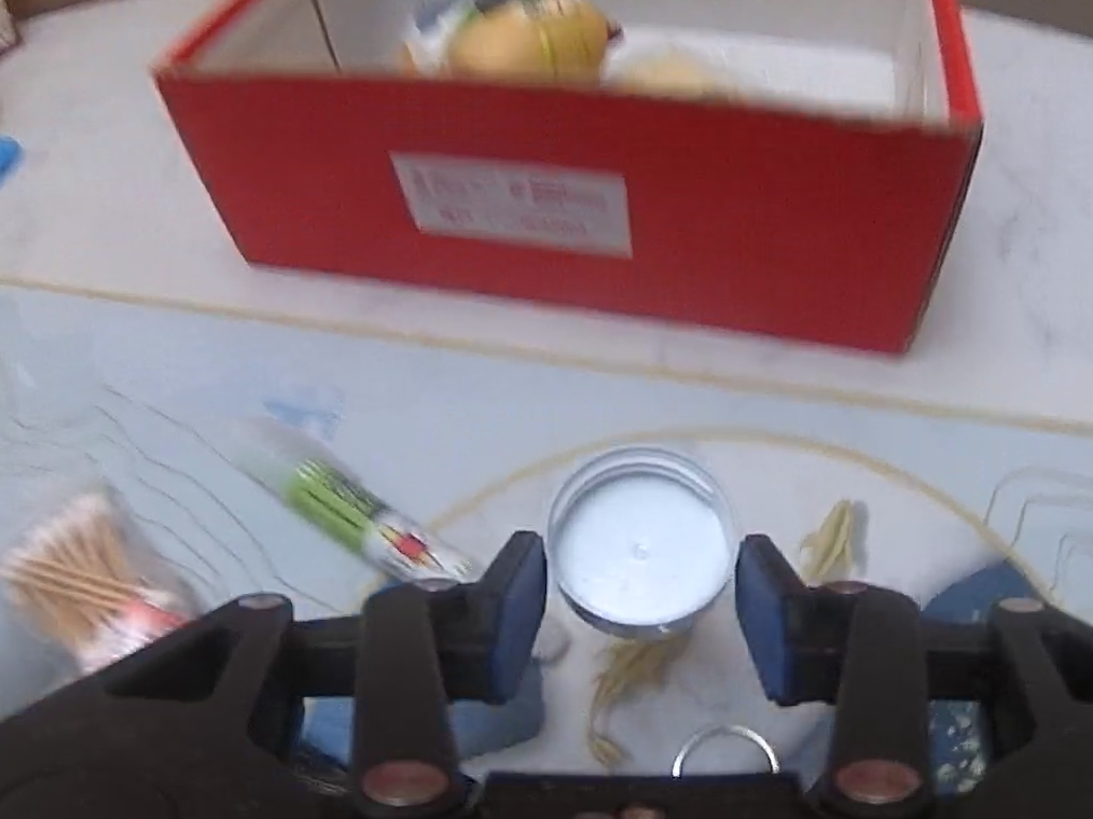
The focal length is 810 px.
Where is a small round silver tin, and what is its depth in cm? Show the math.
Pixel: (641, 556)
Opposite edges: (637, 638), (646, 448)
Span in the image = sqrt((646 - 637)^2 + (638 - 448)^2) = 190 px
Actual span: about 3.7 cm
Depth = focal length * actual span / span in the image = 810 * 3.7 / 190 = 15.8 cm
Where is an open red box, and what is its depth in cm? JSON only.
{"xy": [577, 190], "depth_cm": 24.7}
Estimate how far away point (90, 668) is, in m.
0.186
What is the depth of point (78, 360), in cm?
30.5
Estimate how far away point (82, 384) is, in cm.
29.7
